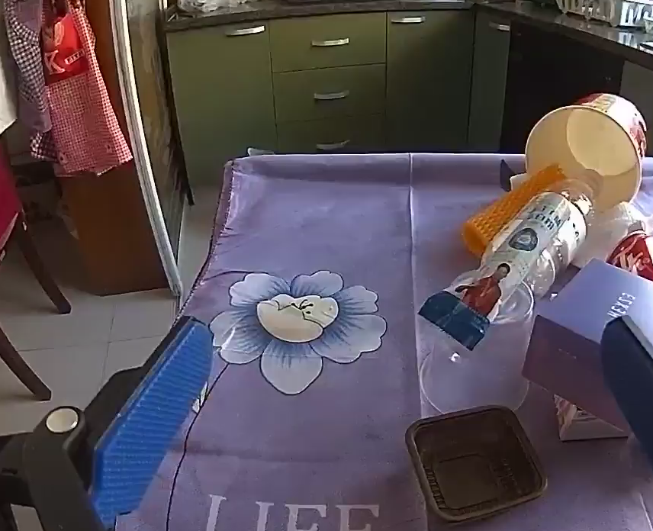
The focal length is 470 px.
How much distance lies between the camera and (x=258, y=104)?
180.0 centimetres

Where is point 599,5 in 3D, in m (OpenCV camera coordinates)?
(0.970, -0.922, 1.288)

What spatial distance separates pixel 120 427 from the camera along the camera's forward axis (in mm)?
79

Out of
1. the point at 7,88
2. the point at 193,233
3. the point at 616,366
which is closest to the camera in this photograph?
the point at 616,366

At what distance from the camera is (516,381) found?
1.044 ft

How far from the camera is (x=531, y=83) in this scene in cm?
148.3

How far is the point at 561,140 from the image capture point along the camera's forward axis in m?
0.425

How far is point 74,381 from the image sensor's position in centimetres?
125.8

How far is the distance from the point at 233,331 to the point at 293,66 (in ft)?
5.212

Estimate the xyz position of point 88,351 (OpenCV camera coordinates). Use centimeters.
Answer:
(-77.0, 29.6, 135.8)

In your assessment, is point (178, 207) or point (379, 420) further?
point (178, 207)

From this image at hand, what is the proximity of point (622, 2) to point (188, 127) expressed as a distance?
1722 millimetres

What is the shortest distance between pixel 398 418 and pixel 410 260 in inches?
7.08

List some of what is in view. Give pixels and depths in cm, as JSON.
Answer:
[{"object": "plastic bottle", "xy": [516, 265], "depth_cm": 26.1}, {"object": "small dark tray", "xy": [475, 463], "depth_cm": 27.2}, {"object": "purple box", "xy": [592, 333], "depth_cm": 22.1}, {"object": "tipped paper tub", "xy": [592, 150], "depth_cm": 40.6}, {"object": "purple flowered tablecloth", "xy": [317, 226], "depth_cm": 50.5}]

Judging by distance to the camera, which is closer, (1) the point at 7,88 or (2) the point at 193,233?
(1) the point at 7,88

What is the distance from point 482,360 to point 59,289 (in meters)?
1.568

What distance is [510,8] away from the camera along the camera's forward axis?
1.589m

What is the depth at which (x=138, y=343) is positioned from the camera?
4.539 ft
